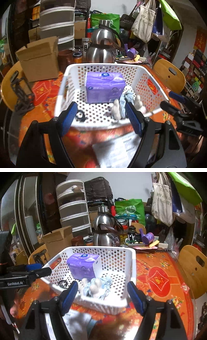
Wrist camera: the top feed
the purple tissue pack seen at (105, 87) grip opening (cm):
11.6
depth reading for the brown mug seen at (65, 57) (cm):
35.1
